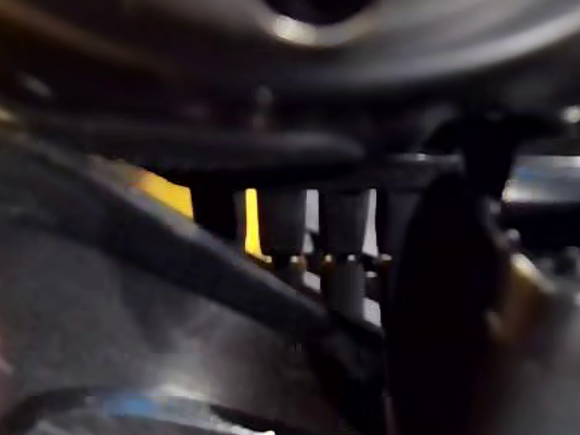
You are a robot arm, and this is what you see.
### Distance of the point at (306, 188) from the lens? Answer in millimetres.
76 mm

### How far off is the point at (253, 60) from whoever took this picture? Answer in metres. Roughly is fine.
0.05 m

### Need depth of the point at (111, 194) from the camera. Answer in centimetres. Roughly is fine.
8 cm

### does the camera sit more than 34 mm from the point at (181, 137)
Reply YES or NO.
YES

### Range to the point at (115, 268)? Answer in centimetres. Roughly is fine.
10 cm

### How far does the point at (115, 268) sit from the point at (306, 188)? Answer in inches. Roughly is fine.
2 in

